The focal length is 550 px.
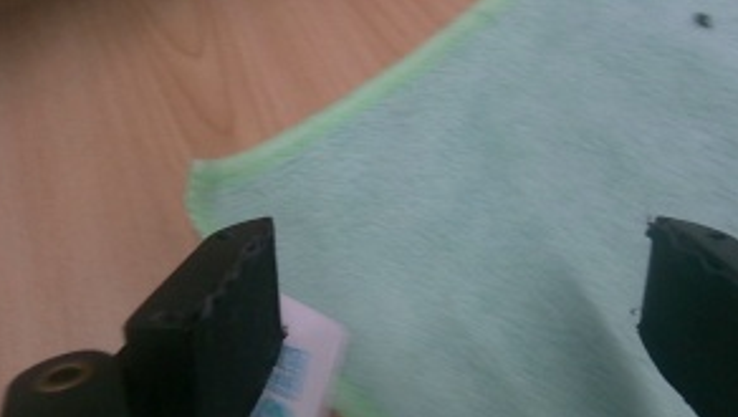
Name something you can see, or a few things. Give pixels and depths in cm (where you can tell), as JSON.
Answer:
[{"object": "cloth", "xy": [640, 145], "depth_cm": 14.6}, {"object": "small white label", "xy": [299, 377]}]

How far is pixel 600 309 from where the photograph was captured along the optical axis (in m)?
0.127

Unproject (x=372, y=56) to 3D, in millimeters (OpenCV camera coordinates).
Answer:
(2, -50, 183)

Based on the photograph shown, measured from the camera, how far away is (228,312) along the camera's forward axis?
7.6 cm

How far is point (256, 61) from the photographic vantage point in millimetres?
192

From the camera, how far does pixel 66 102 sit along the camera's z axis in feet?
0.661

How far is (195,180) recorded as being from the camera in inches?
6.77

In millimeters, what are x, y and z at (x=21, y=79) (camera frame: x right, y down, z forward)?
(-127, -47, 213)

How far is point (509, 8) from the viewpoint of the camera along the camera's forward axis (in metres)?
0.182

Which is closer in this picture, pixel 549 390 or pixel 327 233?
pixel 549 390

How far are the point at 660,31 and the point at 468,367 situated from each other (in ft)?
0.395

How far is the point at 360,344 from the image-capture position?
0.444ft

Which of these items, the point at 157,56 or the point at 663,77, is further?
the point at 157,56

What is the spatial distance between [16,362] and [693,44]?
0.698ft

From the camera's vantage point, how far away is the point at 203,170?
0.568ft

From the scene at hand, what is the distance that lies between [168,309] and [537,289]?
92mm

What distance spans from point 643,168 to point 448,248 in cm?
5.7
